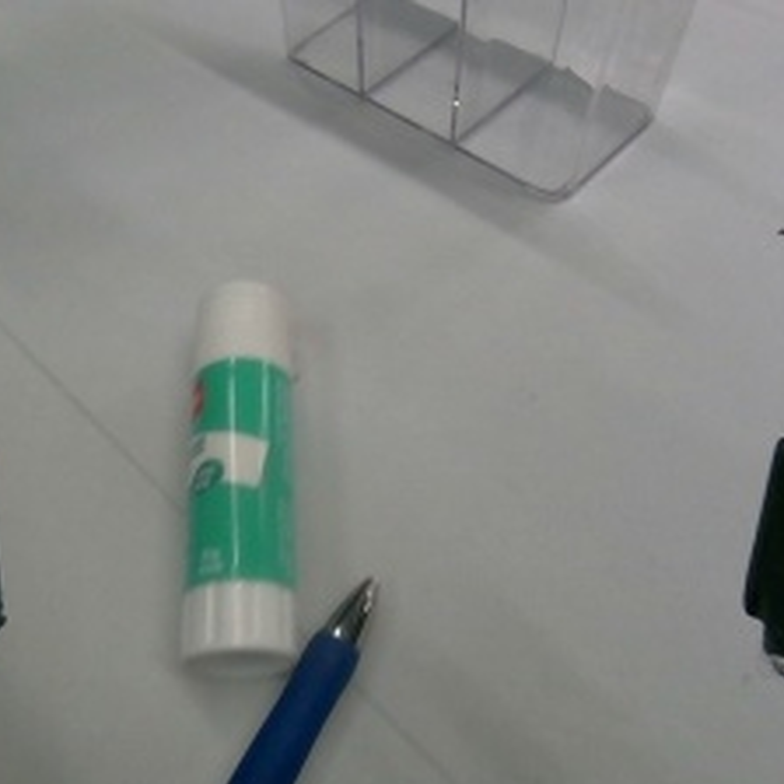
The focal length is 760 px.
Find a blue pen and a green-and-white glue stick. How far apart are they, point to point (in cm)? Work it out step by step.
Blue pen: pixel (267, 771), depth ≈ 15.1 cm
Green-and-white glue stick: pixel (243, 526), depth ≈ 16.4 cm
Offset across the image ≈ 4.7 cm
Depth offset = 16.4 − 15.1 = 1.3 cm
Distance = √(offset across the image² + depth offset²) = √(4.7² + 1.3²) = 4.9 cm
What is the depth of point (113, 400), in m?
0.21
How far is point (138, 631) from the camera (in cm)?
17.9
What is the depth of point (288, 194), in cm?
25.3
